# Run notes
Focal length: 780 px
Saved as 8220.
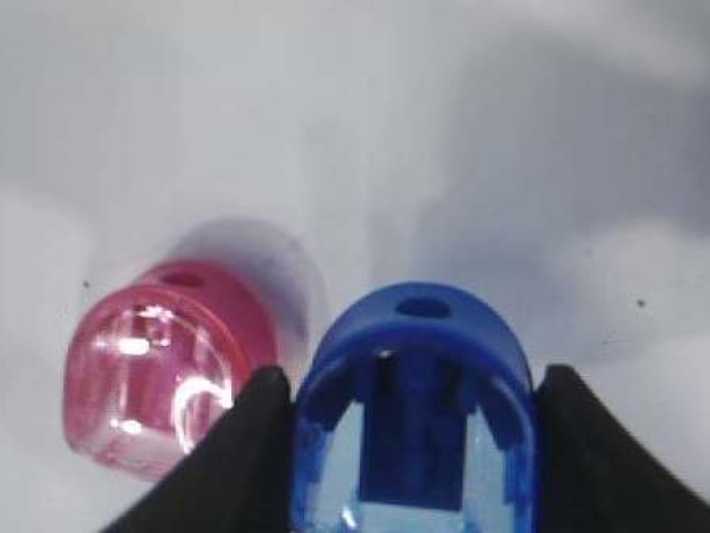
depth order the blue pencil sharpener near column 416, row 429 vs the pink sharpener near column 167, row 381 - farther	The pink sharpener
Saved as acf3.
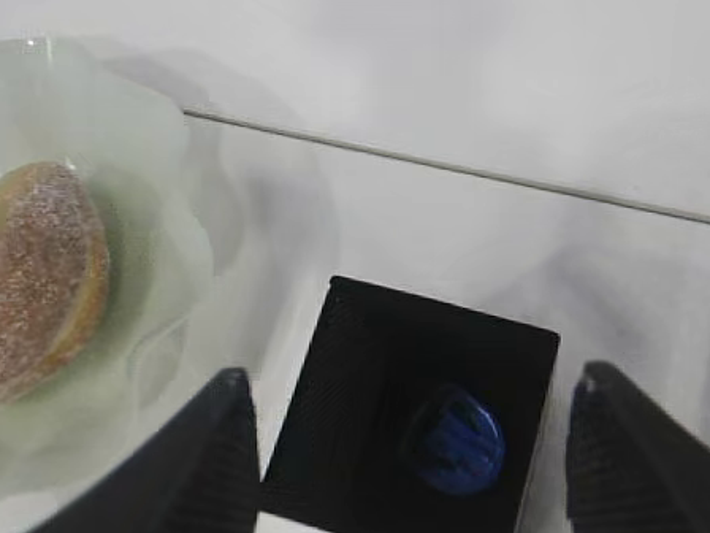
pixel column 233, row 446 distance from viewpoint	0.107 meters
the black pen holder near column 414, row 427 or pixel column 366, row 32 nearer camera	The black pen holder near column 414, row 427
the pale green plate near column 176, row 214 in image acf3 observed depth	0.334 meters
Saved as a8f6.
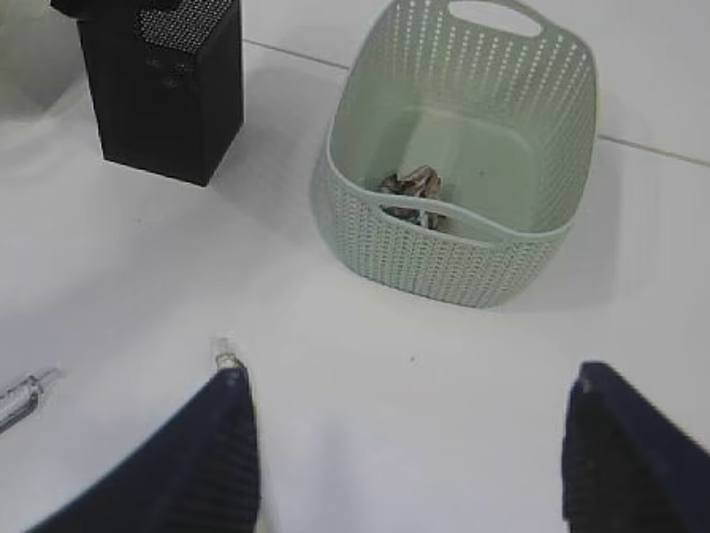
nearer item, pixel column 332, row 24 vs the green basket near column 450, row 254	The green basket near column 450, row 254
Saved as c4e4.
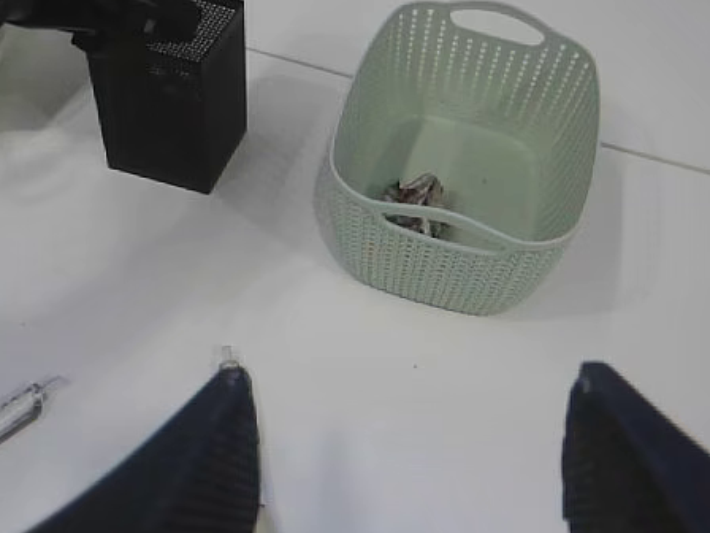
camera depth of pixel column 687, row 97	0.643 meters
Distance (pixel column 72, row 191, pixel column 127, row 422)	0.174 meters
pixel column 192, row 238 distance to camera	0.505 meters
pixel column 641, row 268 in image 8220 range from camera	0.140 meters
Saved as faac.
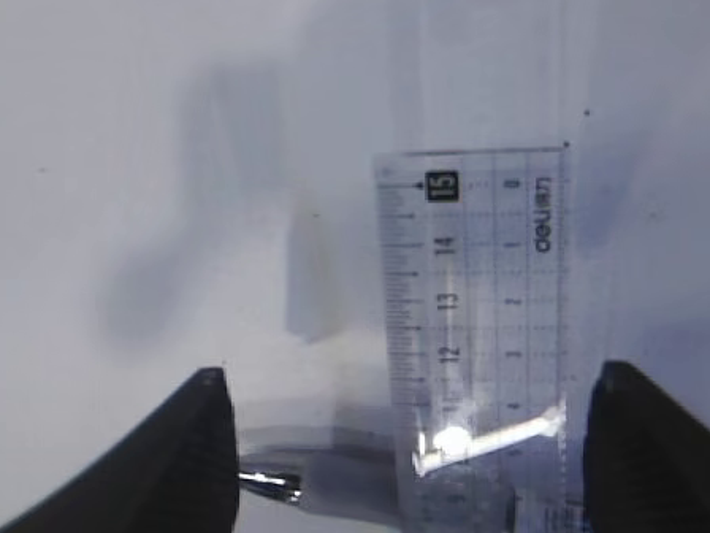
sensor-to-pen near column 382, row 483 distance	0.151 meters
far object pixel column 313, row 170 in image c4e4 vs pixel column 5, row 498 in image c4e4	Pixel column 313, row 170 in image c4e4
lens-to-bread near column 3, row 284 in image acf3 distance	0.320 meters
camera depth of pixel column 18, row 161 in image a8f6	0.526 meters
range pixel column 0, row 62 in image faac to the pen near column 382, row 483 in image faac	0.104 meters
